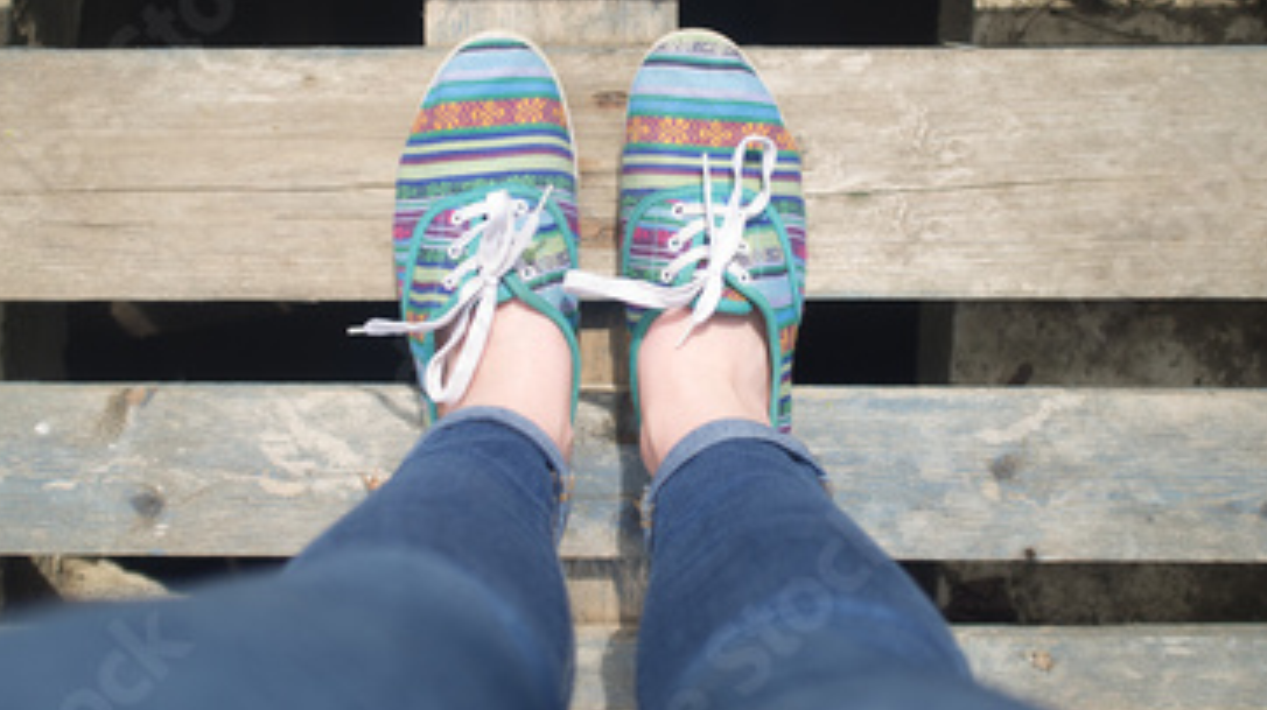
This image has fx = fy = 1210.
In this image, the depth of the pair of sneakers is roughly 62.8 centimeters.
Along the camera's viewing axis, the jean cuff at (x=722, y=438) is 54.6 centimeters out.
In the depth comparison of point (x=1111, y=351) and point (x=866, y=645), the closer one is point (x=866, y=645).
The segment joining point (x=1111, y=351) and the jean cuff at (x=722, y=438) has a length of 30.9 centimeters.
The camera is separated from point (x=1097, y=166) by 61.1 centimeters.
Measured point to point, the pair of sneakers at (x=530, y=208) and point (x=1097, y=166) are 29.0 centimeters apart.
